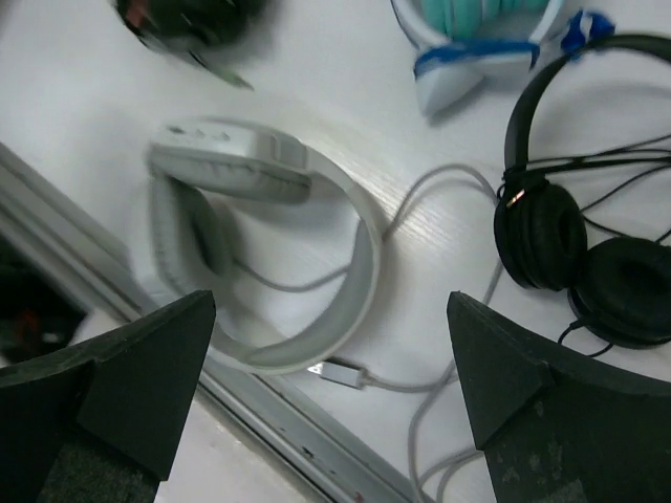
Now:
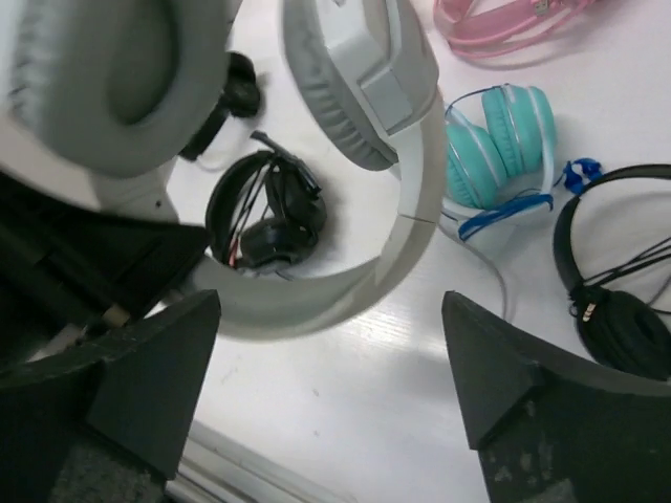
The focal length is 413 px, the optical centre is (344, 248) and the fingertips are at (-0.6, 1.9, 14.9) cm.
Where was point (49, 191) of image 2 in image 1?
out of view
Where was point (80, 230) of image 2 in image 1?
out of view
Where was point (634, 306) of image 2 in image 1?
[567, 205]
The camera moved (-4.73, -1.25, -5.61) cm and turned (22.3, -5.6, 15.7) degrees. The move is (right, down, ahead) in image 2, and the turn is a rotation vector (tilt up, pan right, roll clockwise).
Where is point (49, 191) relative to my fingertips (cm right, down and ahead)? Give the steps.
Same point in image 1: out of view, so can't triangulate
Depth by eye: about 18.5 cm
Right of the camera: about -13.4 cm
Down from the camera: about -2.6 cm
From the fingertips = (right, down, depth) - fingertips = (-13.4, -2.6, 18.5) - (-0.6, 1.9, 14.9) = (-12.8, -4.5, 3.6) cm
Between the fingers? no
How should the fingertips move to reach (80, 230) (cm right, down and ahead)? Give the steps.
Same point in image 1: out of view, so can't triangulate
Depth by eye: about 19.8 cm
Right of the camera: about -12.9 cm
Down from the camera: about -0.9 cm
From the fingertips = (right, down, depth) - fingertips = (-12.9, -0.9, 19.8) - (-0.6, 1.9, 14.9) = (-12.3, -2.8, 4.9) cm
Between the fingers? no
